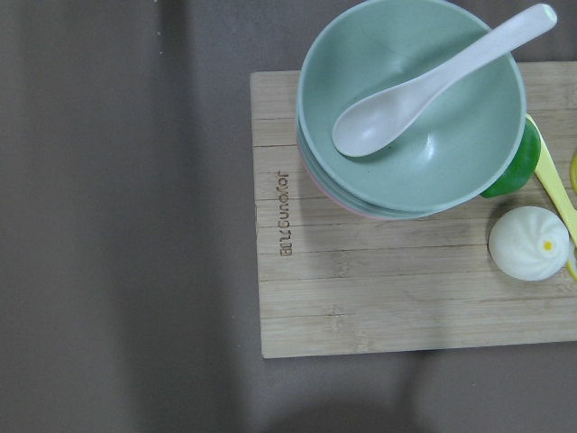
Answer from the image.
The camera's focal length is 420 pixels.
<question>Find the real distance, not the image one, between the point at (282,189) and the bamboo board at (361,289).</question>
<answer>10.6 centimetres</answer>
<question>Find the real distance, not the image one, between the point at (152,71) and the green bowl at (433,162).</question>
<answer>24.4 centimetres</answer>
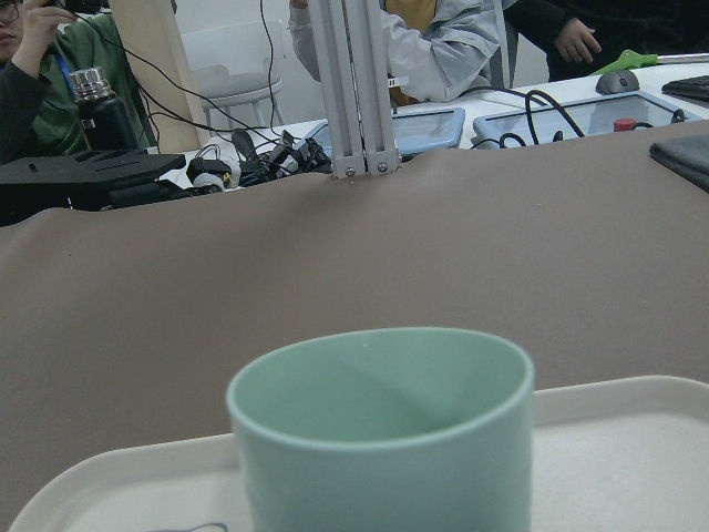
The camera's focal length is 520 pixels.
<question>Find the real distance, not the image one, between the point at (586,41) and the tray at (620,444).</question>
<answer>146.3 centimetres</answer>
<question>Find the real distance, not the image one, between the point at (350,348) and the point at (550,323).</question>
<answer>14.0 centimetres</answer>
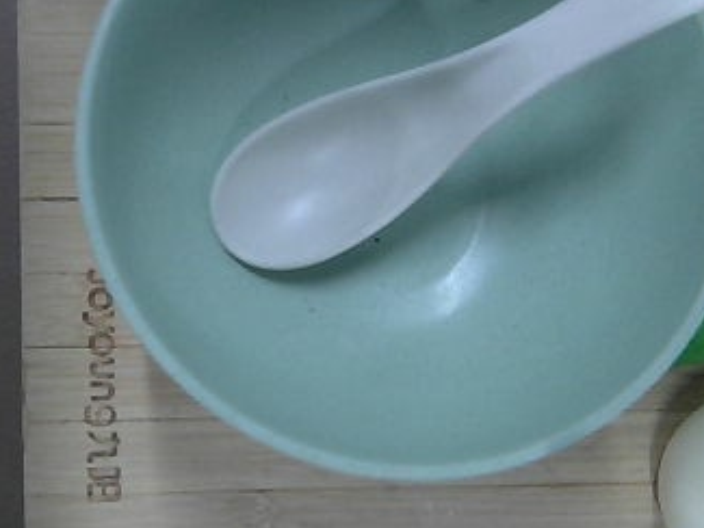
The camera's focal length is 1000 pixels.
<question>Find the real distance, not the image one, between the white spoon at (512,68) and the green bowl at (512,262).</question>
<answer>5.2 centimetres</answer>
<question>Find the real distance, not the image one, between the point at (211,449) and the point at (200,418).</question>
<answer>1.0 centimetres</answer>
